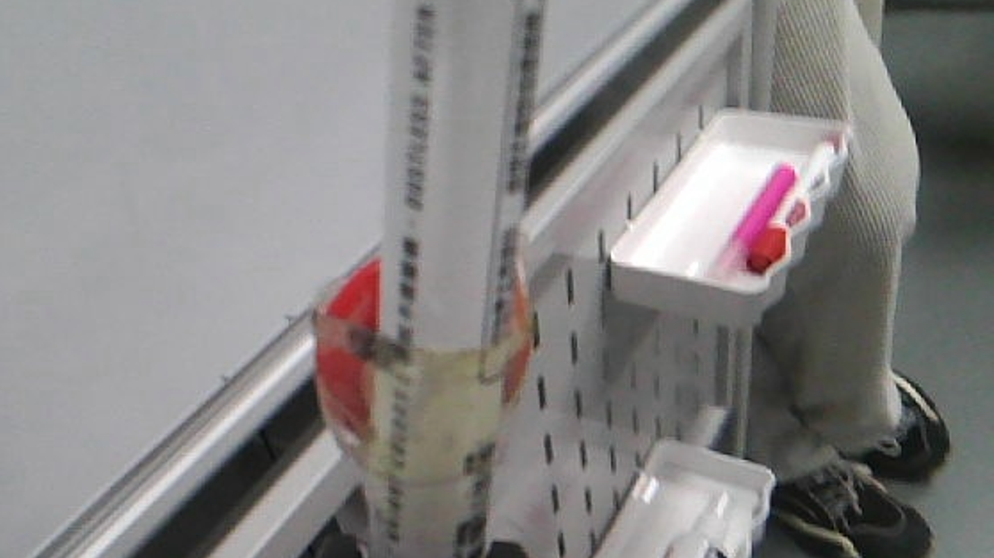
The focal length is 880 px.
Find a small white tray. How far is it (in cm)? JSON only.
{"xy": [667, 270], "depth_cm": 45.9}
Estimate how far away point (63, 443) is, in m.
0.203
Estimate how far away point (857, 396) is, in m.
0.949
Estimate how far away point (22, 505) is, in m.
0.198
